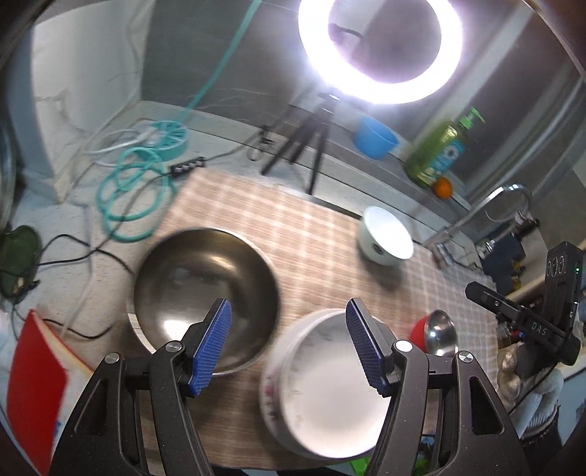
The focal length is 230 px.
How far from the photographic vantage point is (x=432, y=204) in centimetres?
56.3

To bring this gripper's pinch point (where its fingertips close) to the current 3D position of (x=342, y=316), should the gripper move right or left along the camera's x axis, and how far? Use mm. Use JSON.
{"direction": "right", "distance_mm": 62}

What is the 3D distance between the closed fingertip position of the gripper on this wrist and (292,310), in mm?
161

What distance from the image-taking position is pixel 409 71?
0.798 ft

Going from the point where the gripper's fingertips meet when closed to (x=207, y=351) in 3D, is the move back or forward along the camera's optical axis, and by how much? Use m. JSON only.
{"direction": "back", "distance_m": 0.051}

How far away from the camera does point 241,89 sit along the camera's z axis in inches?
14.92

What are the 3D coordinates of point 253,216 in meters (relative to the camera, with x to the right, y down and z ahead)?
(-0.054, -0.041, 0.339)

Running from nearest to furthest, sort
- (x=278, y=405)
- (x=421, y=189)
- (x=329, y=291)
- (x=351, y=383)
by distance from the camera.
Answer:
(x=278, y=405) < (x=351, y=383) < (x=329, y=291) < (x=421, y=189)

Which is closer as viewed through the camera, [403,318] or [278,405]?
[278,405]

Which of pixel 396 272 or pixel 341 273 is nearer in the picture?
pixel 341 273

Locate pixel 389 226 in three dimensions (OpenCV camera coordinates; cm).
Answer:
(18.6, -3.1, 39.0)

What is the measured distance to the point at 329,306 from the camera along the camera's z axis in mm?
307

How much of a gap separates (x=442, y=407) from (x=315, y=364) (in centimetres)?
19.3

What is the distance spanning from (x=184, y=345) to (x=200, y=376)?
0.045 feet

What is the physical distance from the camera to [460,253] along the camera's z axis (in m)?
0.640

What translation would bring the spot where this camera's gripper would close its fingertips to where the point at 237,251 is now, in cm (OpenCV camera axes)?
(-5.4, -2.6, 10.0)

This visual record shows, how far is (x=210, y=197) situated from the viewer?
32.5 centimetres

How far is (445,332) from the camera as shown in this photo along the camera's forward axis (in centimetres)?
31.7

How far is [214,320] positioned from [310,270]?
23.9cm

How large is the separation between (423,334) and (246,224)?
12.65 inches

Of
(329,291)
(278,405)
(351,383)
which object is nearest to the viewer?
(278,405)

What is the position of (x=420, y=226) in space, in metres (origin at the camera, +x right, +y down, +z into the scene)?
(0.400, -0.051, 0.602)

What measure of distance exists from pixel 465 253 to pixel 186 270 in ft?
2.937

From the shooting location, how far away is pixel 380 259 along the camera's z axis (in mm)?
342

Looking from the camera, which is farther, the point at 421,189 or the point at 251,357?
the point at 421,189

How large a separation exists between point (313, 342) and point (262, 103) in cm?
44.5

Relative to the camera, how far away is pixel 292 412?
0.599ft
